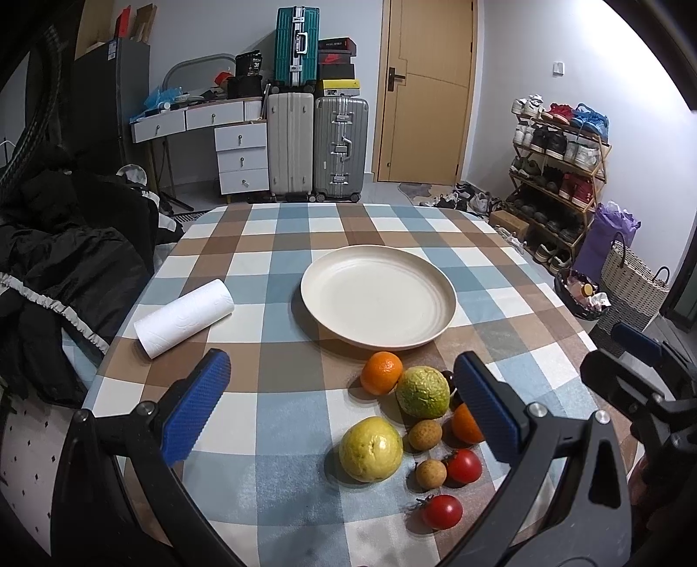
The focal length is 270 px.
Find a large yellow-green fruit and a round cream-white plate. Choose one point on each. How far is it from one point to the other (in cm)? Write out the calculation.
Large yellow-green fruit: pixel (371, 449), depth ≈ 15.3 cm
Round cream-white plate: pixel (381, 298), depth ≈ 34.9 cm
Gap in the image plane ≈ 9.3 cm
Depth gap = 34.9 - 15.3 = 19.6 cm
Distance = sqrt(gap in the image plane^2 + depth gap^2) = sqrt(9.3^2 + 19.6^2) = 21.7 cm
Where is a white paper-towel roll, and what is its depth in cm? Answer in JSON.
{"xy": [197, 309], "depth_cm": 26.7}
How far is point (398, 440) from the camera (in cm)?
16.4
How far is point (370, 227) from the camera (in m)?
0.53
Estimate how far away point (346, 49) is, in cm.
136.1
